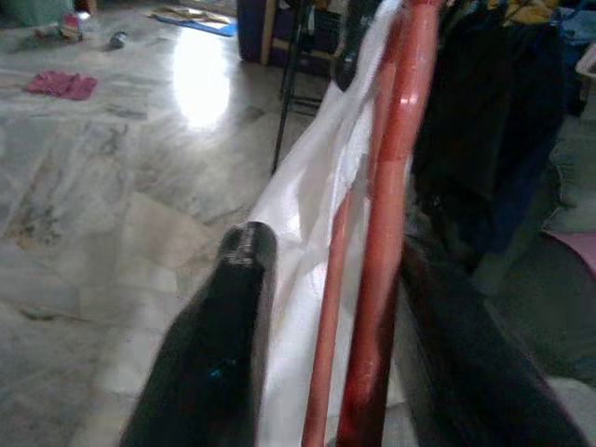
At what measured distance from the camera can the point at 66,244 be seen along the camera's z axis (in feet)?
3.464

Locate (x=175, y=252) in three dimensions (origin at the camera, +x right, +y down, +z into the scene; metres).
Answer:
(-0.379, 0.089, 1.117)

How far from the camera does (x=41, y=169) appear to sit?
1.264m

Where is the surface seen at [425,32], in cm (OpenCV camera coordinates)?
(2.7, -4.3, 8.4)

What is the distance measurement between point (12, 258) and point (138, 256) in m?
0.305

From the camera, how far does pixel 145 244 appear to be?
1116 millimetres

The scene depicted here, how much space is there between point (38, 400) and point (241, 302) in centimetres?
98.7

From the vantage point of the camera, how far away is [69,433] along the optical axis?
77.3cm

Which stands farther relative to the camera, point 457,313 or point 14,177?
point 14,177

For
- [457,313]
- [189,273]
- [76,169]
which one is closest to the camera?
[457,313]

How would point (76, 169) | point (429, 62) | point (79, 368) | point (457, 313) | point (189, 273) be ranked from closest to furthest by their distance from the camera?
1. point (457, 313)
2. point (429, 62)
3. point (79, 368)
4. point (189, 273)
5. point (76, 169)

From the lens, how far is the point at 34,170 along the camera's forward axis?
1.253 metres

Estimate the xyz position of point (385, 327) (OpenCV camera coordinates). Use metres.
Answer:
(0.016, 0.021, 0.075)

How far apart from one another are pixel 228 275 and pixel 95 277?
107.9 cm

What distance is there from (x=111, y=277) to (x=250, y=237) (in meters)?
1.061

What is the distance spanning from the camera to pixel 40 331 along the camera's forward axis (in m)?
0.875

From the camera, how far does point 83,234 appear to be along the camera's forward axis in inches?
43.20

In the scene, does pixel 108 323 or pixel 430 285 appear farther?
pixel 108 323

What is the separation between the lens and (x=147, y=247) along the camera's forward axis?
1.111 m

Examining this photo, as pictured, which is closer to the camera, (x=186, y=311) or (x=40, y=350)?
(x=186, y=311)

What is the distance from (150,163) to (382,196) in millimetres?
1469

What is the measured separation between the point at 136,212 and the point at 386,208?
125.4cm

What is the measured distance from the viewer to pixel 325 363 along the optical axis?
152 mm
